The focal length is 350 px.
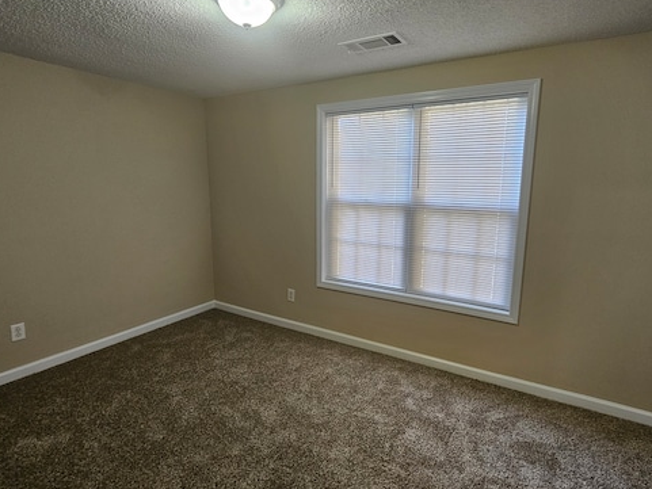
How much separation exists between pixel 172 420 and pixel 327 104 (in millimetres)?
2593

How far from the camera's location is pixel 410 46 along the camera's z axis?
7.34 feet

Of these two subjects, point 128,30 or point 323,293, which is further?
point 323,293

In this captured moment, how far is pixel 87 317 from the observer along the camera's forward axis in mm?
3189

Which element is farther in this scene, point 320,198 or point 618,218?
point 320,198

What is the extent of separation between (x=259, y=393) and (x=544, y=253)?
216 cm

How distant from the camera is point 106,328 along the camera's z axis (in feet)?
10.9

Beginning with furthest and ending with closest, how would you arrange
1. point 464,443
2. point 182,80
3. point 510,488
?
point 182,80
point 464,443
point 510,488

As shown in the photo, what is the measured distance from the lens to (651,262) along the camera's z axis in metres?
1.96

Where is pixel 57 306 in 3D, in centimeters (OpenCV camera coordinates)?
(-212, 49, 299)

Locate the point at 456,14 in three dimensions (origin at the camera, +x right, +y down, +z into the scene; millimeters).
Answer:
(681, -1195, 1781)

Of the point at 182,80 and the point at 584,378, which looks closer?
the point at 584,378

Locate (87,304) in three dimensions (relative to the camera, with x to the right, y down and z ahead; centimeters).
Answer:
(-201, 51, 318)

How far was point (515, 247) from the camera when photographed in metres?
2.38

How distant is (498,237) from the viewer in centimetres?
247

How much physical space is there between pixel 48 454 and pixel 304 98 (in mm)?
2974

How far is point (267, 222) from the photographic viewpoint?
3629 mm

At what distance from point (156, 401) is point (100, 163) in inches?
79.2

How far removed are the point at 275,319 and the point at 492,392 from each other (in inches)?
84.3

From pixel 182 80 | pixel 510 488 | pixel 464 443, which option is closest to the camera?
pixel 510 488

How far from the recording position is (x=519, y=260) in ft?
7.77

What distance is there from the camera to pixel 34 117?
273 centimetres

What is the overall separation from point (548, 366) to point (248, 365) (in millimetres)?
2220
